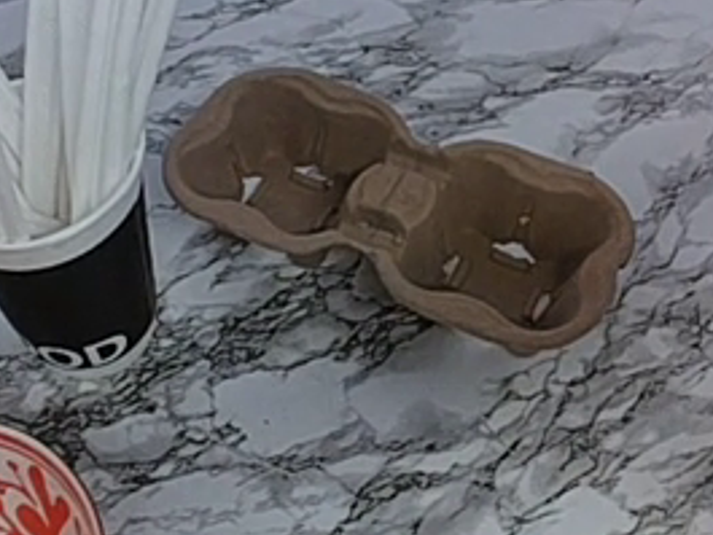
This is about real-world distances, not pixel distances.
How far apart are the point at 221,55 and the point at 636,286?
10.68 inches

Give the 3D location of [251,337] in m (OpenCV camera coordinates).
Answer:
(-0.047, 0.031, 0.406)

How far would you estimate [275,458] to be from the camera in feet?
1.22

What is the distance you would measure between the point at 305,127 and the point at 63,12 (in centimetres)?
17.3

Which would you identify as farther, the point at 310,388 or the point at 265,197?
the point at 265,197

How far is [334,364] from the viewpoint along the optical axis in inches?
15.71

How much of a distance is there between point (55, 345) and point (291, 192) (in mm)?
150

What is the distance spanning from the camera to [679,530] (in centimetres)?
34.6

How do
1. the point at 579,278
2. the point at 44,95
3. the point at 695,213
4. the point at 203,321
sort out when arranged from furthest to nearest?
the point at 695,213 → the point at 203,321 → the point at 579,278 → the point at 44,95

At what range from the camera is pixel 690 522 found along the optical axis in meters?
0.35

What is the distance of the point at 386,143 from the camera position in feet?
1.42

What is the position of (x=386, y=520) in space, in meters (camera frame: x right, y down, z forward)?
(0.010, 0.101, 0.354)

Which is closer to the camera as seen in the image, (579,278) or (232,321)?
(579,278)

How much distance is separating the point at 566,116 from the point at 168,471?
0.29 meters

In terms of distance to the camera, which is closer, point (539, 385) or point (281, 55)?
point (539, 385)

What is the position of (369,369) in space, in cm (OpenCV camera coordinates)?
(0.5, 4.4, 39.6)

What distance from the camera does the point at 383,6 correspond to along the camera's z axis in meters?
0.55

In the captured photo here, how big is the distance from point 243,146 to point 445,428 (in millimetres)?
173

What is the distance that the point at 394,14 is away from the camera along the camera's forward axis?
21.55 inches

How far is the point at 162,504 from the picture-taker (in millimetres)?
359

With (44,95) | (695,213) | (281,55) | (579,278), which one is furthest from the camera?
(281,55)

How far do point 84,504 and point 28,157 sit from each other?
0.14m

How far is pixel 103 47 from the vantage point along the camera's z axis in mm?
295
